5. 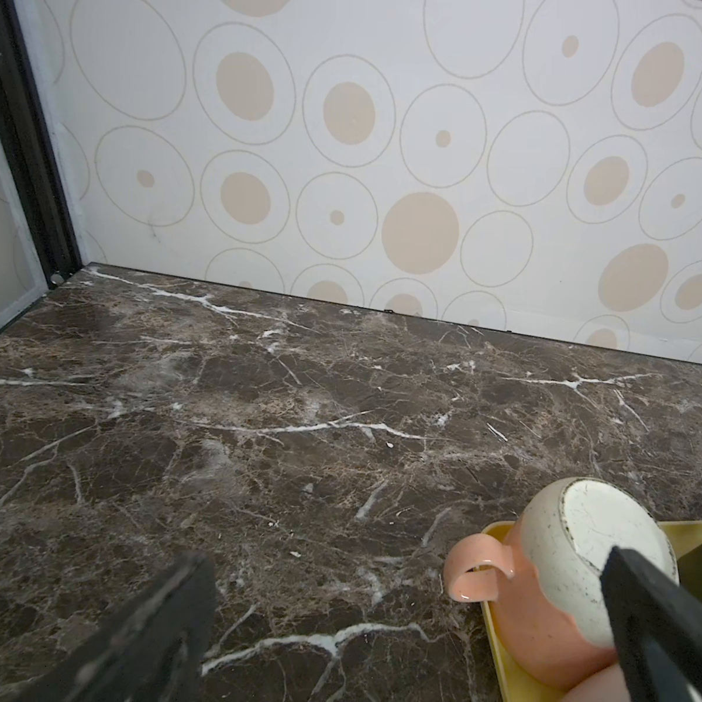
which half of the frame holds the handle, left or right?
right
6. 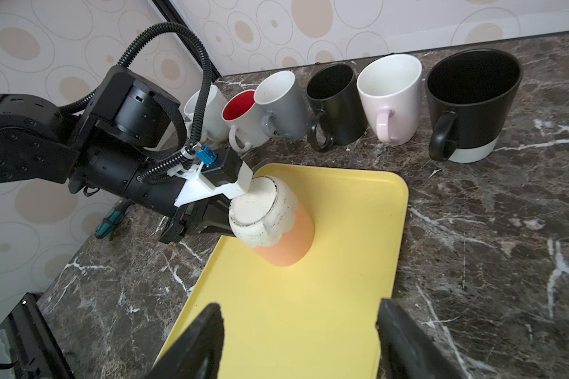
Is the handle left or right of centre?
right
